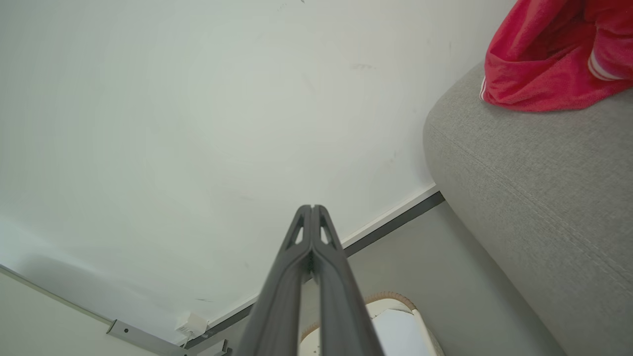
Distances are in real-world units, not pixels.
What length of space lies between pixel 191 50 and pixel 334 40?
0.935 feet

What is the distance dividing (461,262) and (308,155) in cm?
44.0

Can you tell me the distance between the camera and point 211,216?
695 millimetres

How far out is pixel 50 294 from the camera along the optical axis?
2.154 ft

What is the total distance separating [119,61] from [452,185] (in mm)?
671

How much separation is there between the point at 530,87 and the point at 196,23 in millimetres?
538

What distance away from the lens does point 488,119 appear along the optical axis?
0.938 feet

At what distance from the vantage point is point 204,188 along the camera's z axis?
642 millimetres

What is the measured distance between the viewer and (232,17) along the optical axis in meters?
0.44

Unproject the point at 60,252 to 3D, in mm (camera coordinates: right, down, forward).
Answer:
(-846, 183, 763)

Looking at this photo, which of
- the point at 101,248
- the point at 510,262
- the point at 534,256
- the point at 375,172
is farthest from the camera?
the point at 101,248

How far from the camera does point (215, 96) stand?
1.698ft

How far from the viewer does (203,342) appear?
1.00 m

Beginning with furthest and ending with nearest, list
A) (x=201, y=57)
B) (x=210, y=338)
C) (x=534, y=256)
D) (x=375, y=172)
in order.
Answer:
(x=210, y=338) → (x=375, y=172) → (x=201, y=57) → (x=534, y=256)

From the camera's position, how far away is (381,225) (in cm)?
71.9

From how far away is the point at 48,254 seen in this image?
76.5 centimetres

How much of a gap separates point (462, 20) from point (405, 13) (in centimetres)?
11.5

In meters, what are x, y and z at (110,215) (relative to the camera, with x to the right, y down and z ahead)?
(-0.596, 0.053, 0.685)

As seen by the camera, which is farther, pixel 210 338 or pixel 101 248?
pixel 210 338

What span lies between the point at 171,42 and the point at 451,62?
0.57 meters

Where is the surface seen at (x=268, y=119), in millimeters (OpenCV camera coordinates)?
(-105, -179, 549)

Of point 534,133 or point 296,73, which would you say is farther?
point 296,73

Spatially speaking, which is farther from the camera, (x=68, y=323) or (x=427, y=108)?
(x=68, y=323)
